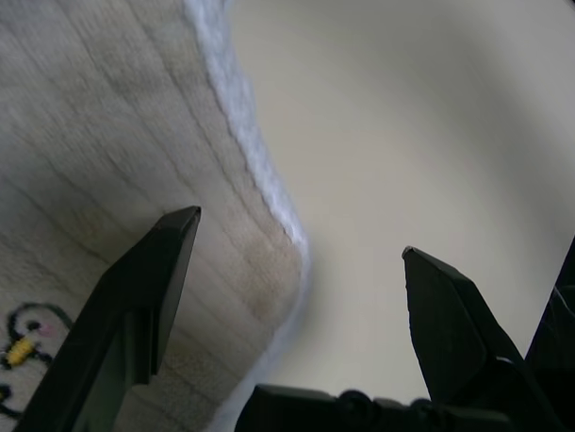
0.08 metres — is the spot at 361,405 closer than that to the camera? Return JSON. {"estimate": true}
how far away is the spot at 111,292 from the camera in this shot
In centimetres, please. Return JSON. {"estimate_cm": 8}
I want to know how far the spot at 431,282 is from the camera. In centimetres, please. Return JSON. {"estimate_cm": 11}
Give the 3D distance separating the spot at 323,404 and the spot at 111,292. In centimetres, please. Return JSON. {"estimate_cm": 5}
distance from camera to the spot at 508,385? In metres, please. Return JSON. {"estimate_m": 0.08}
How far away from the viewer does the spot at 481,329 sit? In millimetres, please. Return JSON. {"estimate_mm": 85}
